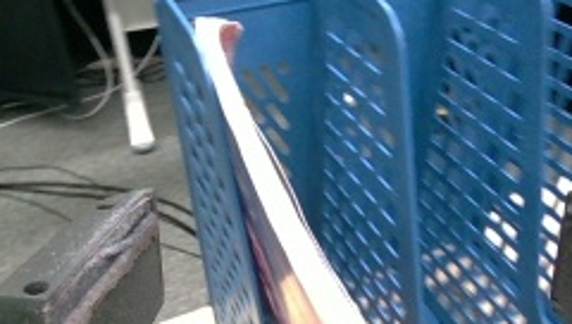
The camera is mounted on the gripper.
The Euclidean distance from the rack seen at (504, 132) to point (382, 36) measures 108 mm.
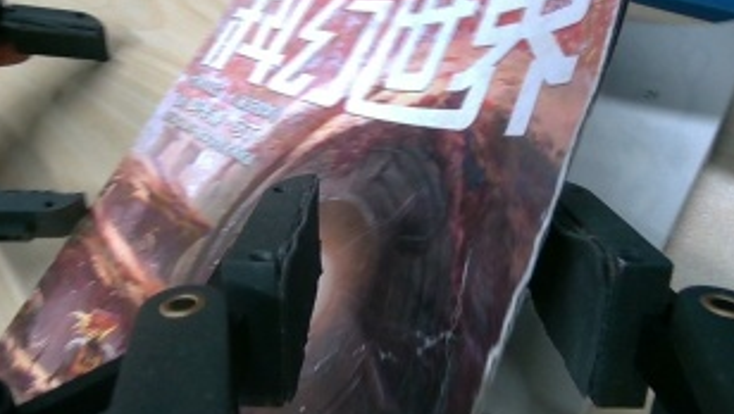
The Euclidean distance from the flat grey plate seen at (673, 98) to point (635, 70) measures 13 mm.
